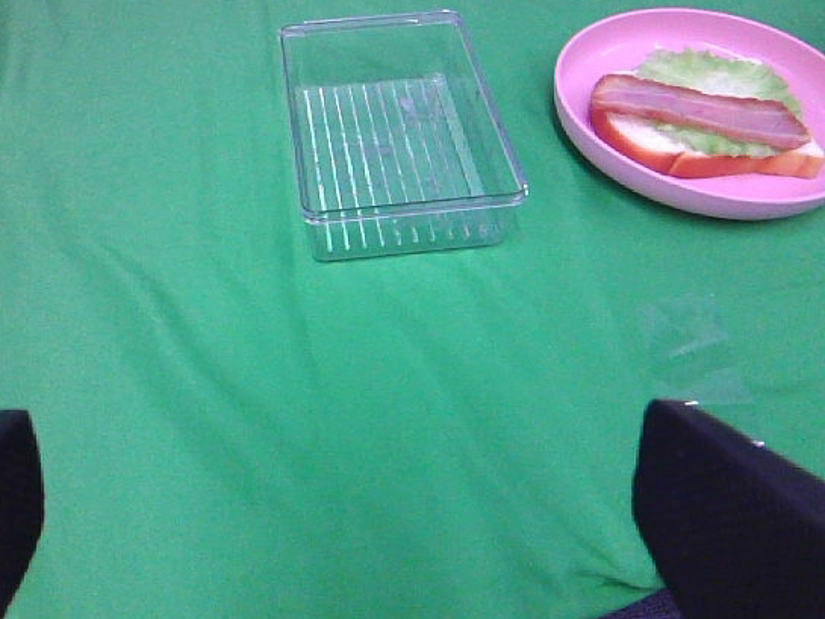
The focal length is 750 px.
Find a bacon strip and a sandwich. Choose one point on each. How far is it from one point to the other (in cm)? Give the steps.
Bacon strip: at (750, 120), depth ≈ 49.9 cm
Sandwich: at (692, 112), depth ≈ 50.2 cm
Offset in the image plane ≈ 3.7 cm
Depth offset = 50.2 - 49.9 = 0.3 cm
Total distance = √(offset in the image plane² + depth offset²) = √(3.7² + 0.3²) = 3.7 cm
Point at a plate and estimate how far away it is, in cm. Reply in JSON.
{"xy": [618, 43], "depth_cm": 57.7}
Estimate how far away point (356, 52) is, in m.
0.561
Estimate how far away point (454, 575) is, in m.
0.344
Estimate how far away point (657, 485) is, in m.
0.114
